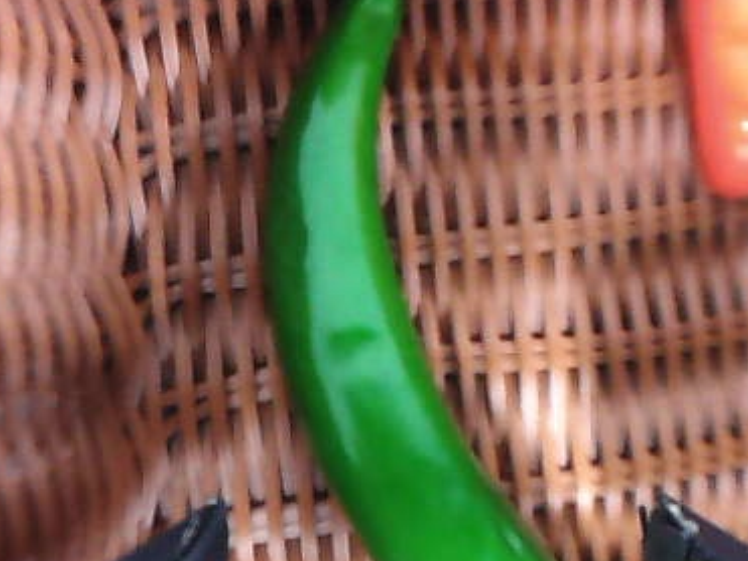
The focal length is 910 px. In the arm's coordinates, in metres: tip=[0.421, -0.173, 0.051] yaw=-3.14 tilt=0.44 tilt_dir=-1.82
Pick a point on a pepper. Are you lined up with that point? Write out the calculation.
Pepper: at (388, 406)
Where the gripper would land: (439, 529)
Offset right in the picture ≈ -0.008 m
Offset up in the picture ≈ 0.018 m
Picture right, in the arm's axes = (cos(yaw), sin(yaw)) = (cos(-3.14), sin(-3.14)) = (-1.000, -0.002)
Picture up, in the arm's axes = (-sin(yaw), cos(yaw)) = (0.002, -1.000)
Move = offset right · picture right + offset up · picture up = -0.008 · (-1.000, -0.002) + 0.018 · (0.002, -1.000) = (0.008, -0.018) m
Target = tip + move = (0.421, -0.173) + (0.008, -0.018) = (0.429, -0.191) m
Length of the move = √(0.008² + (-0.018)²) = 0.01970 m
Lined up (within 0.02 m)? 0.01970 < 0.02, so yes
